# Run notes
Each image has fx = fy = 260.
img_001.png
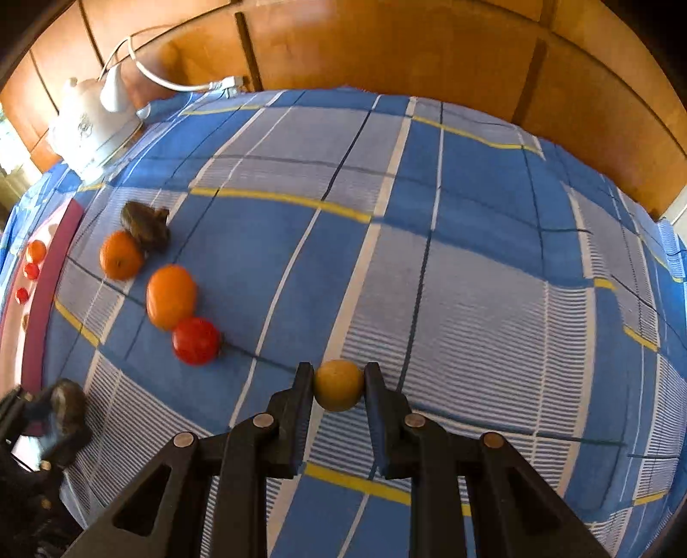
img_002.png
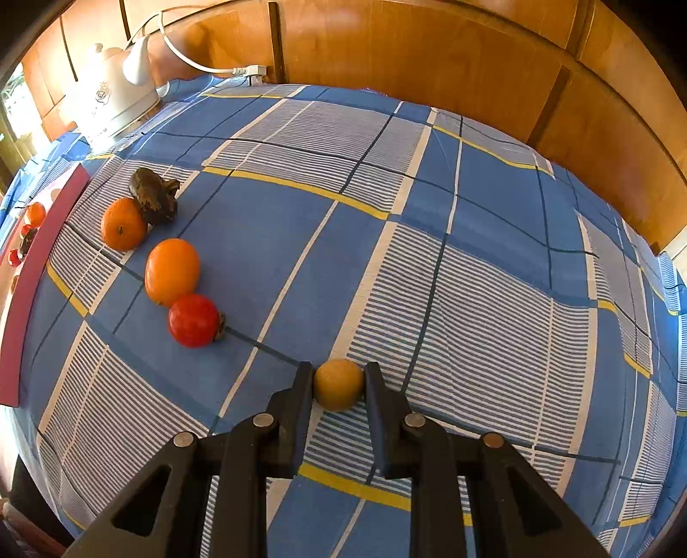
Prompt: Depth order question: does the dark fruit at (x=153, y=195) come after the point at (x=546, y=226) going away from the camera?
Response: Nope

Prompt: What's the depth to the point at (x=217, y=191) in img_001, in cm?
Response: Close to 19.3 cm.

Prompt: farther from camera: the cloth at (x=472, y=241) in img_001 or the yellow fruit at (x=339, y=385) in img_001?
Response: The cloth is farther.

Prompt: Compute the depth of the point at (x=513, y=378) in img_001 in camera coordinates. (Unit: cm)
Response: Somewhere near 12.2 cm.

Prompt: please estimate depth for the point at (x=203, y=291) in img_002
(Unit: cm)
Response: It's 14.0 cm away.

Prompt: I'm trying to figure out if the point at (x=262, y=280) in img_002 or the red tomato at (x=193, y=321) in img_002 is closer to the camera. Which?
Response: The red tomato at (x=193, y=321) in img_002 is closest.

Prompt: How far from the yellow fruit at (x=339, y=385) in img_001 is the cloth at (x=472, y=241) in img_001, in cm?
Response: Approximately 12.9 cm.

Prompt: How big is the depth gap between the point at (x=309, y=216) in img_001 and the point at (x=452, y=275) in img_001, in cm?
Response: Estimated 2.3 cm.

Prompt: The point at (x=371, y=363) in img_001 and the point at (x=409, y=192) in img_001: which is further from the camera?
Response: It would be the point at (x=409, y=192) in img_001.

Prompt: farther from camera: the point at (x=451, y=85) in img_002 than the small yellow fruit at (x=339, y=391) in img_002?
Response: Yep

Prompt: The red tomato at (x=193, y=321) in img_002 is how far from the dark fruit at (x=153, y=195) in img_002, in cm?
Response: About 9.6 cm apart.

